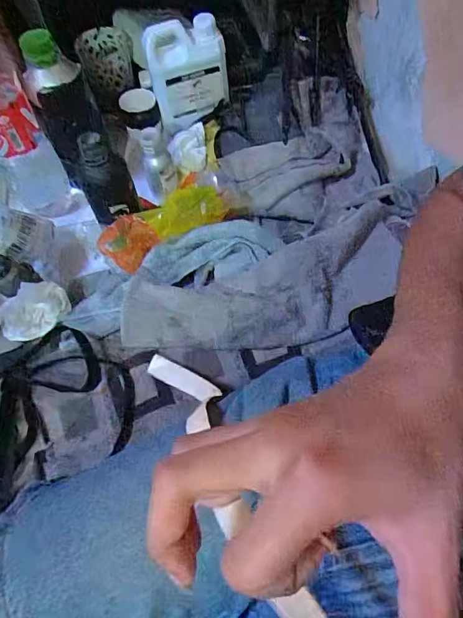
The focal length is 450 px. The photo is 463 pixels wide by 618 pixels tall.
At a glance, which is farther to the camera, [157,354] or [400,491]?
[157,354]

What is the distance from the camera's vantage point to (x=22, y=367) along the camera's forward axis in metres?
0.55

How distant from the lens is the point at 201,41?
67.9cm

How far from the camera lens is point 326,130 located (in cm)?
74.6

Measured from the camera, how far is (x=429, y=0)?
0.53 meters

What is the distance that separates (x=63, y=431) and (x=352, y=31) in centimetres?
74.8

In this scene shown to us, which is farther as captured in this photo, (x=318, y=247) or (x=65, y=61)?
(x=65, y=61)

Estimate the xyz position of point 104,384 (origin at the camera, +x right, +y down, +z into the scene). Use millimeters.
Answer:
(-149, 89, 527)

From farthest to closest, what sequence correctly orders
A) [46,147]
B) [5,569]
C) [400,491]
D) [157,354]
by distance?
[46,147], [157,354], [5,569], [400,491]

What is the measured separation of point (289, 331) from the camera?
52.2 cm

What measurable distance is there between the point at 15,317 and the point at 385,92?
2.107 feet

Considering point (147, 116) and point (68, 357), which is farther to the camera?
point (147, 116)

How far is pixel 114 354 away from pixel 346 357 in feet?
0.90

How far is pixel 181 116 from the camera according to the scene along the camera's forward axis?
77.4cm

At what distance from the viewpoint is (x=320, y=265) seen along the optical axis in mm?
536

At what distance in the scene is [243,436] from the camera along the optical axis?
0.19 m

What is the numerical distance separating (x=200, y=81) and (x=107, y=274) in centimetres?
35.2

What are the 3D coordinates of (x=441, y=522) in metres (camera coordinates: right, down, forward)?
(0.078, 0.079, 0.166)

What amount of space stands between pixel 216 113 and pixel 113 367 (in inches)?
19.60

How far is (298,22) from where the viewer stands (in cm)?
86.0

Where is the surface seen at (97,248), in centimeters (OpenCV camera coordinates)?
(-17.5, -7.9, 58.6)

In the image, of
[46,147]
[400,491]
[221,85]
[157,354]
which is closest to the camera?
[400,491]

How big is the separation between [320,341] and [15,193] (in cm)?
54.0
